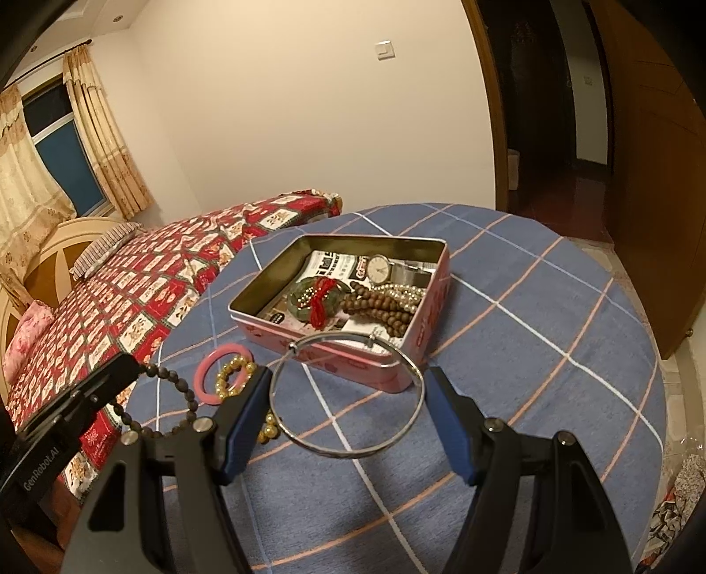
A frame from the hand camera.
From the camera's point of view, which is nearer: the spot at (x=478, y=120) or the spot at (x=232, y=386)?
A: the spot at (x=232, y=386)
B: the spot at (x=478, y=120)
A: the spot at (x=232, y=386)
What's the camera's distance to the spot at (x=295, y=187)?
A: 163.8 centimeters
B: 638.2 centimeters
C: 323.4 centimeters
A: 163.8 centimeters
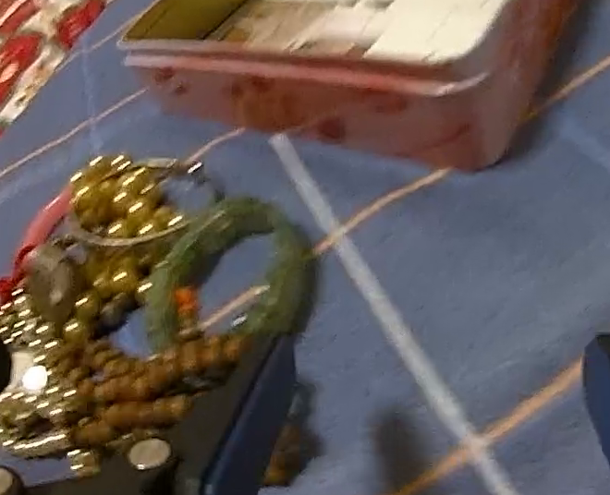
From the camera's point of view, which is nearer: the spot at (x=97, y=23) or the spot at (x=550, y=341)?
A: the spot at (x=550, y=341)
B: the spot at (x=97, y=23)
A: the spot at (x=550, y=341)
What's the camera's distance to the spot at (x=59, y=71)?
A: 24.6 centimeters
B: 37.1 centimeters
B: 37.1 centimeters
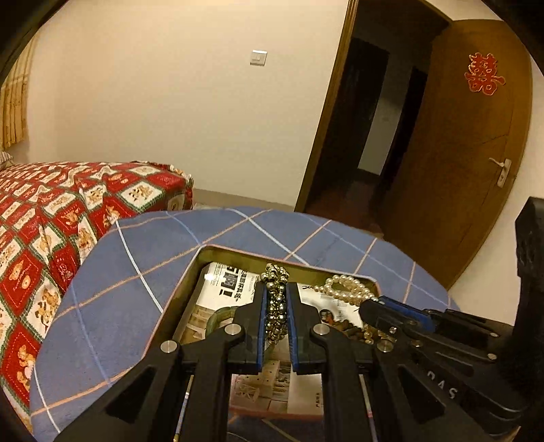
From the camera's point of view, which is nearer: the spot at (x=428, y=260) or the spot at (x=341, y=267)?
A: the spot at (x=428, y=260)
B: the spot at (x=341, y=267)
B: the spot at (x=341, y=267)
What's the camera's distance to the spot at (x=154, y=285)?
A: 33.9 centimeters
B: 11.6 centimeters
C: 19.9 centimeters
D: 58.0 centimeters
C: 19.9 centimeters
